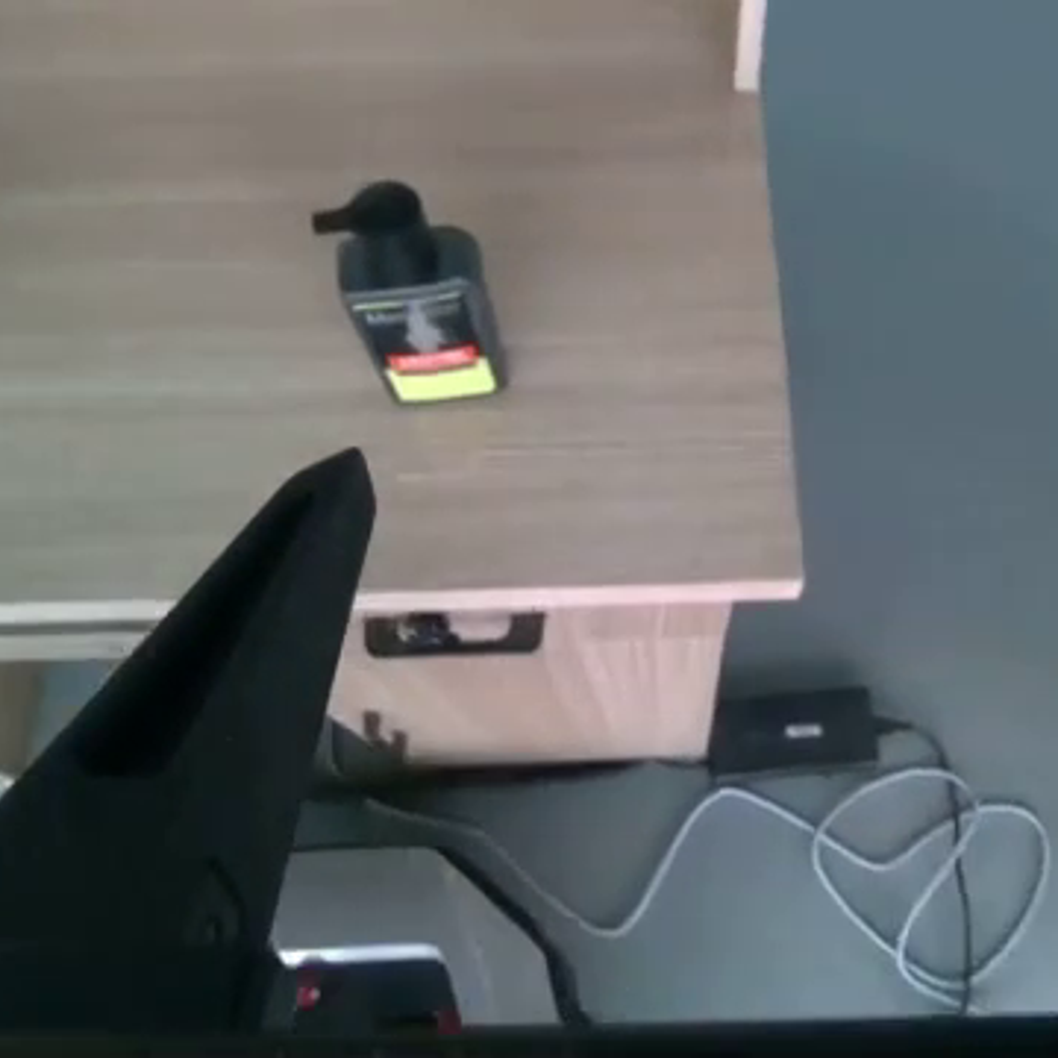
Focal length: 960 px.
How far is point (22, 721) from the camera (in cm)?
114.1
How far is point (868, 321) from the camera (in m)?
1.415
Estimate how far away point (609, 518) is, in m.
0.495
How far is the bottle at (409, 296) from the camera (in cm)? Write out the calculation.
Real span ≈ 6.2 cm
Endpoints: (353, 319), (479, 270)
Span in pixels = √((479 − 353)² + (319 − 270)²) = 135 px
Distance from the camera = focal length × real span / span in pixels = 960 × 6.2 / 135 = 44.1 cm
